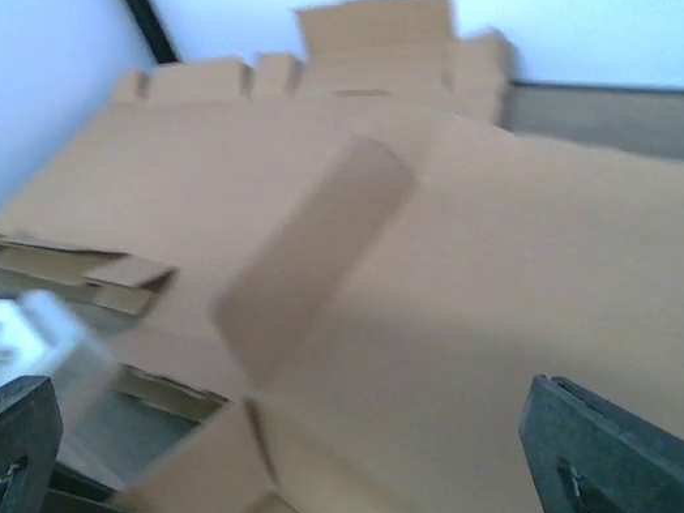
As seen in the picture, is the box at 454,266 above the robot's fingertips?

yes

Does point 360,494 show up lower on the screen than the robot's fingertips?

yes

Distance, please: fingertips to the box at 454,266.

22.2 centimetres

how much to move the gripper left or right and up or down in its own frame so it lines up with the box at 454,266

right: 9.6 centimetres, then down: 7.5 centimetres

